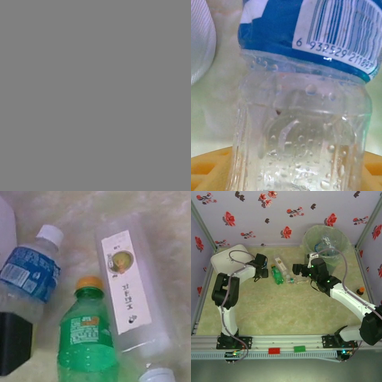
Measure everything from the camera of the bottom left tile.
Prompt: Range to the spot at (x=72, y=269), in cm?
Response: about 47.5 cm

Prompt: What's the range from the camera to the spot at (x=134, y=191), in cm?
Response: about 50.4 cm

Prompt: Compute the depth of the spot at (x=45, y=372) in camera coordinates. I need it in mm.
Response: about 406 mm

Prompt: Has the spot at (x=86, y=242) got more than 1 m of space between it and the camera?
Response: no

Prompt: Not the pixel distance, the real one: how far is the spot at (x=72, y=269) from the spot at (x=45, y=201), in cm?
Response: about 17.5 cm

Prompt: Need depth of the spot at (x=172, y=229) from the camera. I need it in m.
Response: about 0.433 m

